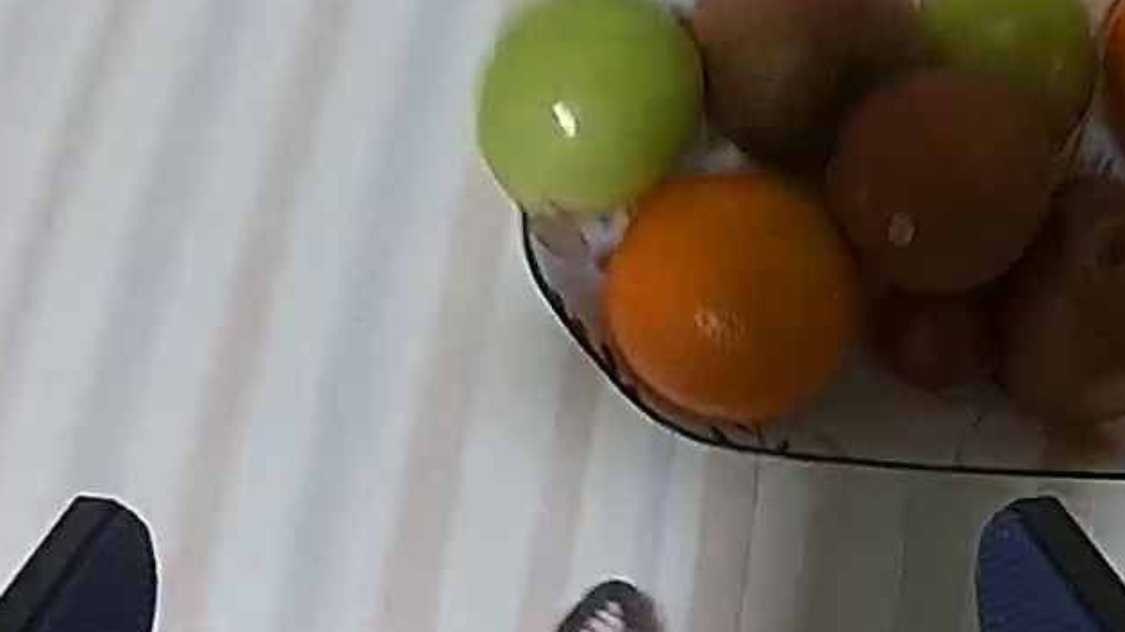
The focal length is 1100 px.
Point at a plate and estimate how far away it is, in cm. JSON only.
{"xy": [911, 441], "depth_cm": 27.8}
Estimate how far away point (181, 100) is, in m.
0.337
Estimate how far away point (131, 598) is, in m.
0.104
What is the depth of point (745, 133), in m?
0.277
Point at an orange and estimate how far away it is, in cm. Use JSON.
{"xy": [733, 299], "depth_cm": 24.6}
